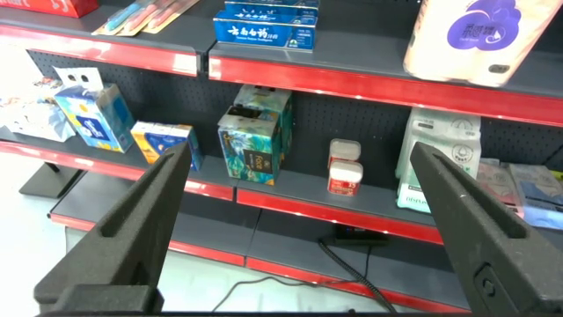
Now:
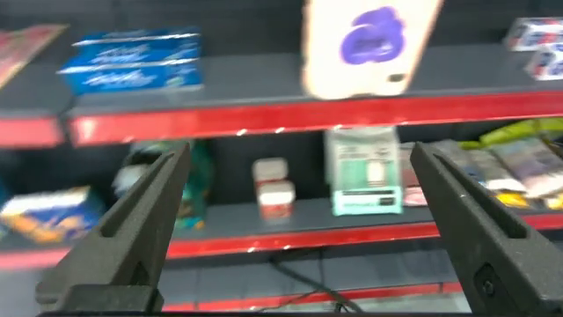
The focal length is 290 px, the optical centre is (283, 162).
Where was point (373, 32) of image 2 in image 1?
[486, 18]
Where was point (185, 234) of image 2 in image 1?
[257, 186]
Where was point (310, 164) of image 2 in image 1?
[382, 156]
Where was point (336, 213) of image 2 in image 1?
[398, 205]
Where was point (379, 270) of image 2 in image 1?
[426, 282]
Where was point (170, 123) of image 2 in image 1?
[282, 76]
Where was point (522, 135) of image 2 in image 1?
out of view
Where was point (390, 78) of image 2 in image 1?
[491, 68]
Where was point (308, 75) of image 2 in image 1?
[411, 54]
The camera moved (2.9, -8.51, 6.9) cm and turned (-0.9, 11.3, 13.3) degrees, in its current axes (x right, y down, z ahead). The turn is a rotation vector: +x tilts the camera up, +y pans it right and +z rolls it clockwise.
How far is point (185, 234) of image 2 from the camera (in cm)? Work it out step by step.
In image 1: (257, 186)
Lens distortion: small
Corrected for the turn = (257, 186) rotated by (0.9, -11.3, -13.3) degrees = (204, 195)
Shift in y = 195 - 234 = -39 px
Pixels from centre = 195 - 162 = 33 px
Depth = (focal length × move down - pixels from centre × move ahead) / shift = (290 × (-8.51) - 33 × 6.9) / (-39) = (-2467.9 - 227.7) / (-39) = -2695.6 / (-39) = 69.1 cm
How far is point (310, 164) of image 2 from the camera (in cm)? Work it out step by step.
In image 1: (382, 156)
Lens distortion: small
Corrected for the turn = (382, 156) rotated by (0.9, -11.3, -13.3) degrees = (318, 137)
Shift in y = 137 - 164 = -27 px
Pixels from centre = 137 - 162 = -25 px
Depth = (focal length × move down - pixels from centre × move ahead) / shift = (290 × (-8.51) - (-25) × 6.9) / (-27) = (-2467.9 - (-172.5)) / (-27) = -2295.4 / (-27) = 85.0 cm
